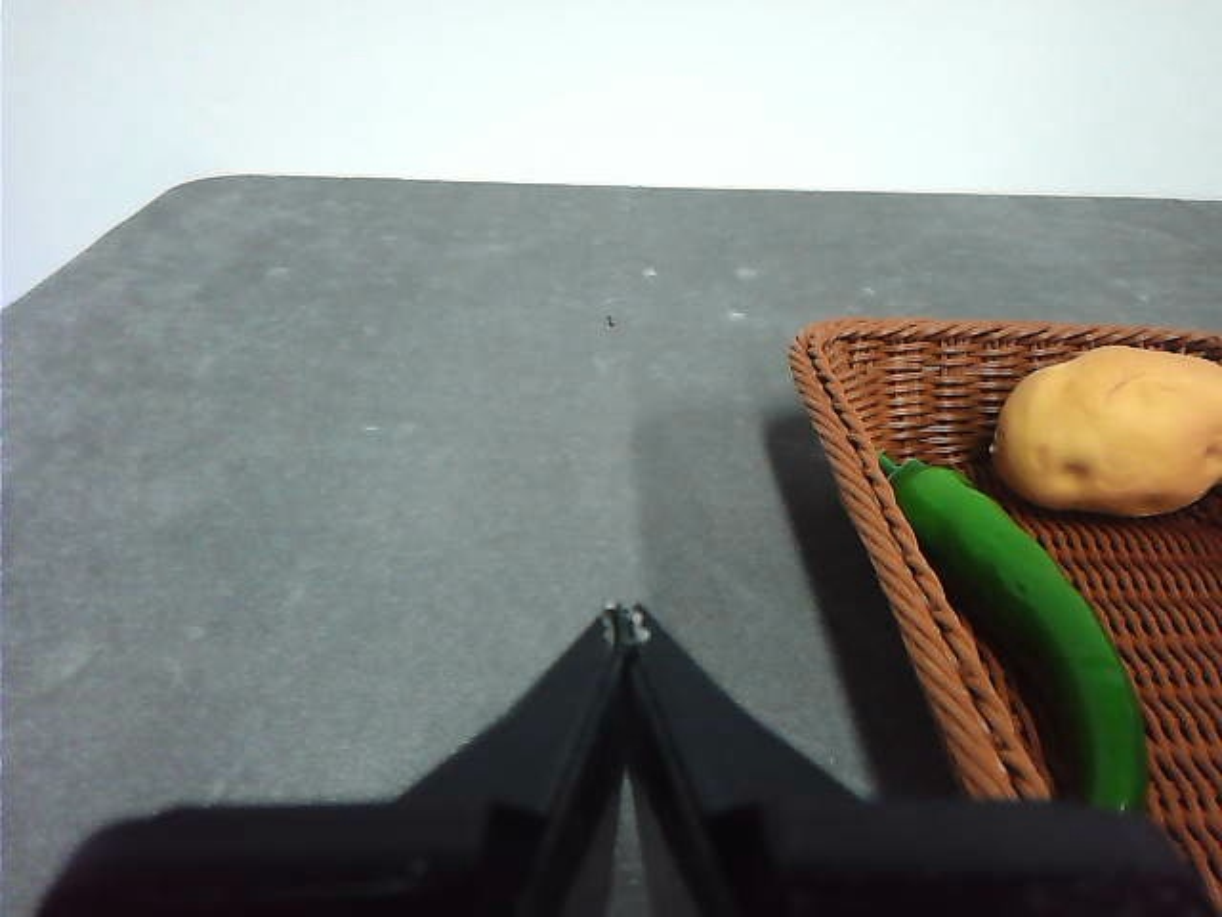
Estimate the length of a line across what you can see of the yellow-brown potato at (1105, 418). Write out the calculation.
Actual size ~ 6.4 cm
Edges: (1105, 346), (1105, 512)
Apparent size = 512 - 346 = 166 px
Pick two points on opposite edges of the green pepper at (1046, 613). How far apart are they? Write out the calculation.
Actual size ~ 3.2 cm
Edges: (989, 645), (1080, 595)
Apparent size = sqrt((1080 - 989)**2 + (645 - 595)**2) = 104 px
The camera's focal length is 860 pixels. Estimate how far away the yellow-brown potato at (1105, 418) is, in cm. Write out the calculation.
Distance = focal length * actual size / apparent size = 860 * 6.4 / 166 = 33.2 cm
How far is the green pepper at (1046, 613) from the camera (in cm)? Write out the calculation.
Distance = focal length * actual size / apparent size = 860 * 3.2 / 104 = 26.5 cm
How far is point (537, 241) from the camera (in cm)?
61.9
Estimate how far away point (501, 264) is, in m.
0.58
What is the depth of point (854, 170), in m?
0.75
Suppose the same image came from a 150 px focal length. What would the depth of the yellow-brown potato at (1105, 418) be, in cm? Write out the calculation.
Distance = focal length * actual size / apparent size = 150 * 6.4 / 166 = 5.8 cm
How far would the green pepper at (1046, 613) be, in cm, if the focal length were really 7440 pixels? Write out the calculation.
Distance = focal length * actual size / apparent size = 7440 * 3.2 / 104 = 228.9 cm
